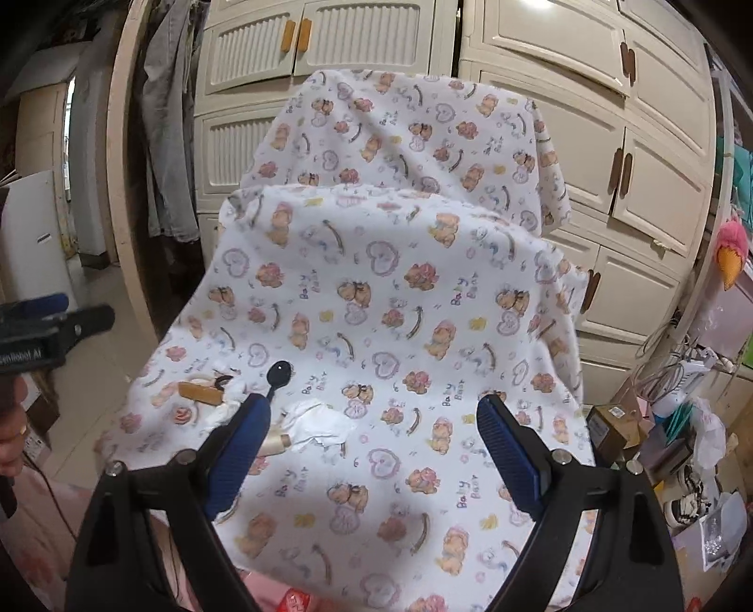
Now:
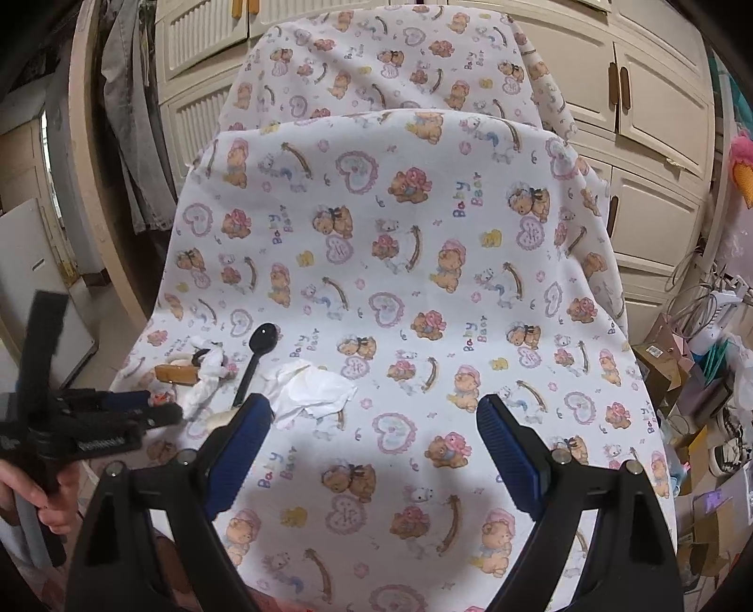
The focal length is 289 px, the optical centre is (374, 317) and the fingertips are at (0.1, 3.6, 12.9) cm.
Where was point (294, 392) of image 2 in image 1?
[307, 424]
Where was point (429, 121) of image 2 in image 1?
[447, 227]
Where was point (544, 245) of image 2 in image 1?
[518, 333]
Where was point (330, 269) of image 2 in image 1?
[345, 327]
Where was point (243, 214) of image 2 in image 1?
[278, 269]
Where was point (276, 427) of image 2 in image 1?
[291, 450]
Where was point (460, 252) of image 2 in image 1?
[451, 331]
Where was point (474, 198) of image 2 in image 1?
[469, 292]
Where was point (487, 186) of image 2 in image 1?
[482, 284]
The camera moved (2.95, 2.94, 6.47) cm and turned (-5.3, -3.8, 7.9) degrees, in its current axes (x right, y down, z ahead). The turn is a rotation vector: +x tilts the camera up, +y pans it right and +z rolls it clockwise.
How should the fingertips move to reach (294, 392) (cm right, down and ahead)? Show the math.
In image 1: (307, 424)
Lens distortion: small
Without the rotation = (307, 424) rotated by (5.3, 3.8, -7.9) degrees = (341, 400)
Disparity in x = 341 - 294 = 47 px
Pixels from centre = 341 - 374 = -33 px
Depth = (focal length * move right - pixels from centre * move ahead) / disparity = (289 * 2.95 - (-33) * 6.47) / 47 = (852.55 - (-213.51)) / 47 = 1066.06 / 47 = 22.7 cm
Right of the camera: about -6.6 cm
Down from the camera: about 6.2 cm
From the fingertips = (right, down, depth) - fingertips = (-6.6, 6.2, 22.7) - (0.1, 3.6, 12.9) = (-6.7, 2.6, 9.8) cm
Between the fingers? no
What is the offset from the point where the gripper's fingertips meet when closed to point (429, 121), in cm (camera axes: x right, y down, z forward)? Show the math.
In image 1: (447, 227)
Lens distortion: too large to triangulate
Depth by eye: about 17.7 cm
Right of the camera: about 4.2 cm
Down from the camera: about -14.7 cm
From the fingertips = (right, down, depth) - fingertips = (4.2, -14.7, 17.7) - (0.1, 3.6, 12.9) = (4.1, -18.3, 4.8) cm
Between the fingers? no
